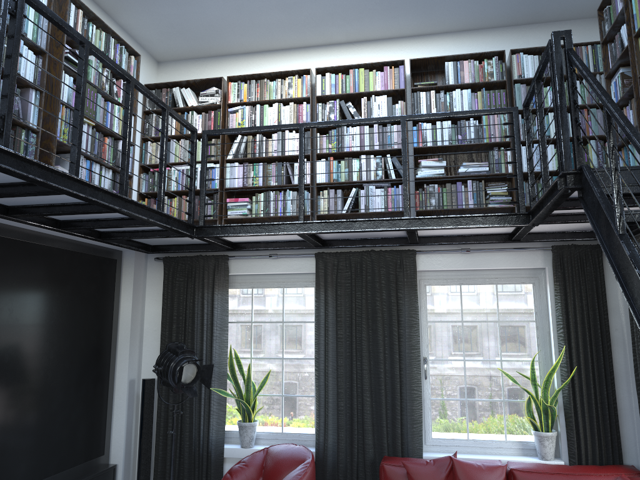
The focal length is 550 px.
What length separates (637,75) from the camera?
3.68 metres

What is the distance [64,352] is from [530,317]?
13.1 feet

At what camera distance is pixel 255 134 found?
548 cm

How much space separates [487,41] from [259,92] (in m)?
2.26

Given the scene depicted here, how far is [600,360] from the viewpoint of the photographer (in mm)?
4536

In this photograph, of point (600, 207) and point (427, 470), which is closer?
point (600, 207)

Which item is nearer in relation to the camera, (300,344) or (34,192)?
(34,192)

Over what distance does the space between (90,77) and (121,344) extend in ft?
8.14

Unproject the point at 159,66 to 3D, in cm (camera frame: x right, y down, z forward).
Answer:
(-175, -165, 603)

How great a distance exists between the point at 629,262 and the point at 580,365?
2.62 m

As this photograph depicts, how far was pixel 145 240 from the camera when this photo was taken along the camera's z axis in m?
5.29

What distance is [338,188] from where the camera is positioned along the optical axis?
5302 mm

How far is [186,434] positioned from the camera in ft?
16.7

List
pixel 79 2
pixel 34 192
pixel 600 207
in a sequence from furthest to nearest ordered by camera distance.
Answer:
pixel 79 2 → pixel 34 192 → pixel 600 207

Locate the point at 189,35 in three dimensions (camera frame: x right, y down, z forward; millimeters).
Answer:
(-1291, -1802, 5487)

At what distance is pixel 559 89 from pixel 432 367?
2.87 metres

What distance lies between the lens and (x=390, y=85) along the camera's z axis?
5180 mm

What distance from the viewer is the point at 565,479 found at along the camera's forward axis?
418cm

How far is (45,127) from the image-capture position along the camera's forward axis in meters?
3.91

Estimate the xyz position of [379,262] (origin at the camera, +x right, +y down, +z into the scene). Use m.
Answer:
(0.54, 0.41, 5.07)

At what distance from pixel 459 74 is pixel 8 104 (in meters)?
3.78

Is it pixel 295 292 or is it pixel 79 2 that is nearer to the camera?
pixel 79 2

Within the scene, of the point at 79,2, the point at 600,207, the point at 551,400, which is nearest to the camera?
the point at 600,207
